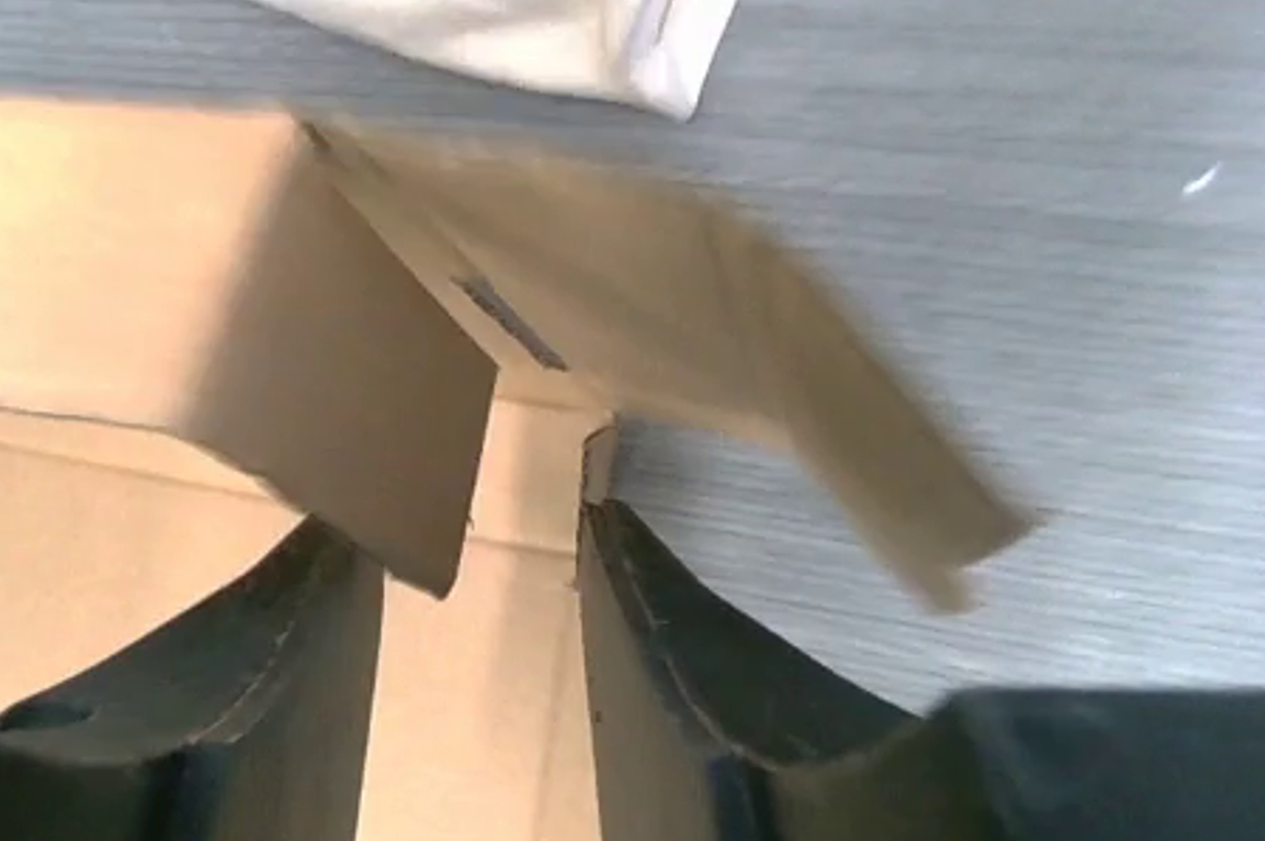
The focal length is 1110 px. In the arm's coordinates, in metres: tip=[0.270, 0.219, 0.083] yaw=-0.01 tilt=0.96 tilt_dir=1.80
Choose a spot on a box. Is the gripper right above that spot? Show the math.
Box: at (108, 340)
Spot straight below the gripper: (477, 516)
Offset right in the image ≈ -0.007 m
Offset up in the image ≈ 0.018 m
Image right, in the arm's axes = (cos(yaw), sin(yaw)) = (cos(-0.01), sin(-0.01)) = (1.000, -0.010)
Image up, in the arm's axes = (-sin(yaw), cos(yaw)) = (0.010, 1.000)
Move = offset right × image right + offset up × image up = -0.007 × (1.000, -0.010) + 0.018 × (0.010, 1.000) = (-0.007, 0.018) m
Goal = tip + move = (0.270, 0.219) + (-0.007, 0.018) = (0.263, 0.237) m
Distance to move = √((-0.007)² + 0.018²) = 0.019 m
Lined up (within 0.02 m)? 0.019 < 0.02, so yes
